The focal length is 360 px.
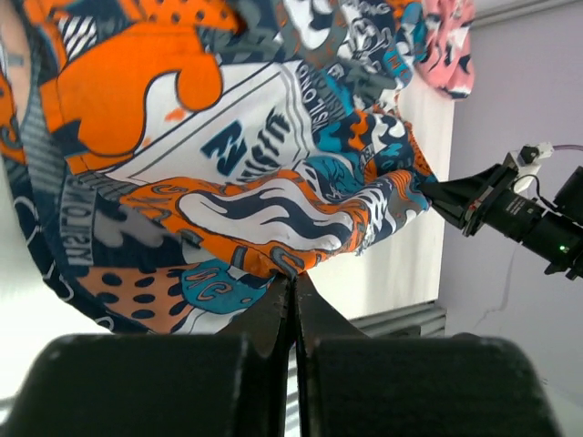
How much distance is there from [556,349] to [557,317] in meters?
0.065

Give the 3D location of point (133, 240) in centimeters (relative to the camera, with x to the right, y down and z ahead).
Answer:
(-10.3, 1.2, 22.6)

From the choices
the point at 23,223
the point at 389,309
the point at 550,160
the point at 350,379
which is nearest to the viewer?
the point at 350,379

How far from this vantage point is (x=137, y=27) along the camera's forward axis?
0.235 metres

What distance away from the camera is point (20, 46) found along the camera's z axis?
0.195 meters

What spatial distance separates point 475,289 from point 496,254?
0.318 feet

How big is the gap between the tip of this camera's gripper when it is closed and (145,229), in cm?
12.4

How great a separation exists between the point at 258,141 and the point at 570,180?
1.309ft

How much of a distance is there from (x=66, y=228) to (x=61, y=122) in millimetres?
63

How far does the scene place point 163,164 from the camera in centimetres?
25.4

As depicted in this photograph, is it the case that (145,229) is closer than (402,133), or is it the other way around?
(145,229)

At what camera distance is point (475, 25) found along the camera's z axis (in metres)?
0.909

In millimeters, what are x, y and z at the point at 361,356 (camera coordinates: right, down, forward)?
(6, 13, 33)

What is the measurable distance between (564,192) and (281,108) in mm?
377

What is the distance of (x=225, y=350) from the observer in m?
0.034

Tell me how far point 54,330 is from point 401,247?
0.547 m

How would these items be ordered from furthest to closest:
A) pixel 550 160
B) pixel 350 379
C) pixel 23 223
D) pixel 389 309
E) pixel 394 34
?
1. pixel 550 160
2. pixel 389 309
3. pixel 394 34
4. pixel 23 223
5. pixel 350 379

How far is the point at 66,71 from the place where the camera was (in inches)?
8.13

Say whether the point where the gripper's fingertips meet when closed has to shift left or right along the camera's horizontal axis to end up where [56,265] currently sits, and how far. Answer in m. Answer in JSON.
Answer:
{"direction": "left", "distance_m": 0.137}

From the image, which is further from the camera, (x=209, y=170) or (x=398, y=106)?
(x=398, y=106)

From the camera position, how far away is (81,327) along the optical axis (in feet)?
0.778

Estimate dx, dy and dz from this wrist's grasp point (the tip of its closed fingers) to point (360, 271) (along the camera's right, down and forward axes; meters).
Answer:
(0.100, 0.057, 0.384)

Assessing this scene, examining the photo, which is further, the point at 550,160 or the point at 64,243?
the point at 550,160

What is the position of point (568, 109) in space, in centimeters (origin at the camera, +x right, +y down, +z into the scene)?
(60.3, -24.6, 77.5)

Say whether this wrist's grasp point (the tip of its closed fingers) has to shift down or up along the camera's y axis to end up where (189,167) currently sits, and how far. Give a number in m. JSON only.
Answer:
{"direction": "up", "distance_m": 0.059}

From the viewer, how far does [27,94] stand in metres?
0.198

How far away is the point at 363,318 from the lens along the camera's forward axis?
1.814 ft
